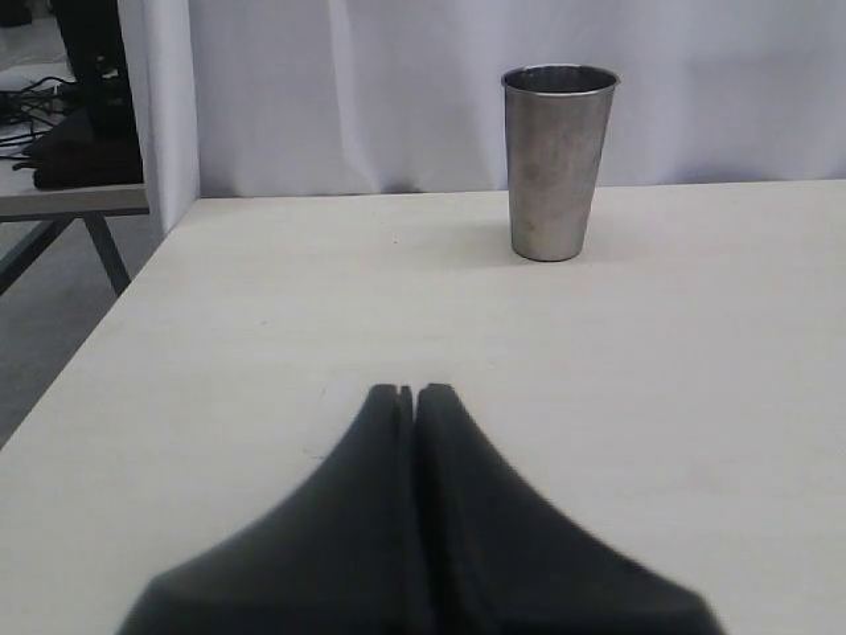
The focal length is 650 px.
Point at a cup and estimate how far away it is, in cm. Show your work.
Pixel: (557, 158)
Edge pixels: (560, 65), (560, 261)
Apparent size = 261 - 65 = 196 px
True size ≈ 16.2 cm
Depth = focal length × true size / apparent size = 650 × 16.2 / 196 = 53.7 cm
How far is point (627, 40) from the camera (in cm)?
61.2
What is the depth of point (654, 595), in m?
0.06
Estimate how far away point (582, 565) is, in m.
0.06
